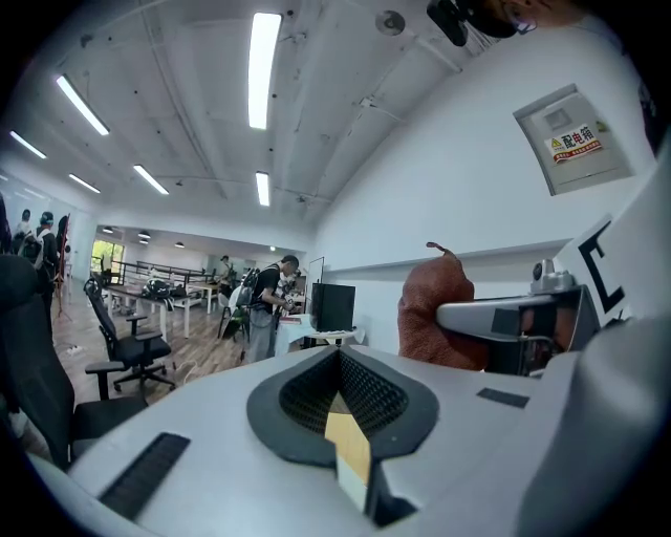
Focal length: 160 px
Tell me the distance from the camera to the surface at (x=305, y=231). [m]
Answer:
4.85
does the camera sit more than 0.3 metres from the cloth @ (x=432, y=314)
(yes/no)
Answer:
No
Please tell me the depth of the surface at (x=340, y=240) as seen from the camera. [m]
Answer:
2.76
